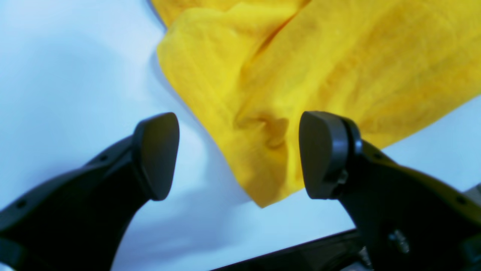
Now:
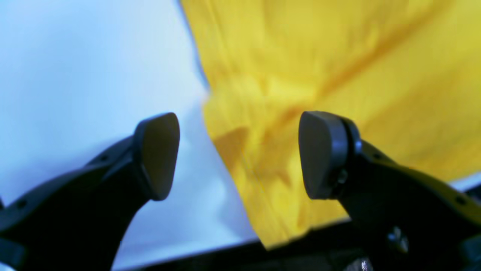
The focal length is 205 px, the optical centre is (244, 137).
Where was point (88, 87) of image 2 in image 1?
[60, 139]
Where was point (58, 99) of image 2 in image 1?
[36, 154]
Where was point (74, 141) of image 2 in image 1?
hidden
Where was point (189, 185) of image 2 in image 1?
[179, 219]
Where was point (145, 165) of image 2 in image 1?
on the gripper
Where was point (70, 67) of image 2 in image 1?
[38, 122]
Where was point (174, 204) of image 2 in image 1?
[169, 237]
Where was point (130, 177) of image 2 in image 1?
on the gripper
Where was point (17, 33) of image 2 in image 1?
out of view
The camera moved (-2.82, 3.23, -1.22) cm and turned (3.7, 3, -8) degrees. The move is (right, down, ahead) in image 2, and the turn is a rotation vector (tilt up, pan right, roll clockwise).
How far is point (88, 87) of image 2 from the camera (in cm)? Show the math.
In image 1: (60, 139)
Lens distortion: small
With the camera's turn undone = (60, 139) rotated by (-3.7, -3, 8) degrees = (41, 125)
Shift in x = 41 - 88 = -47 px
Pixels from centre = 41 - 244 = -203 px
Depth = (focal length * move right - pixels from centre * move ahead) / shift = (205 * (-2.82) - (-203) * (-1.22)) / (-47) = (-578.1 - 247.66) / (-47) = -825.76 / (-47) = 17.6 cm
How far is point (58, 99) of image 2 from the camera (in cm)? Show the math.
In image 1: (36, 154)
Lens distortion: small
With the camera's turn undone = (36, 154) rotated by (-3.7, -3, 8) degrees = (11, 137)
Shift in x = 11 - 58 = -47 px
Pixels from centre = 11 - 244 = -233 px
Depth = (focal length * move right - pixels from centre * move ahead) / shift = (205 * (-2.82) - (-233) * (-1.22)) / (-47) = (-578.1 - 284.26) / (-47) = -862.36 / (-47) = 18.3 cm
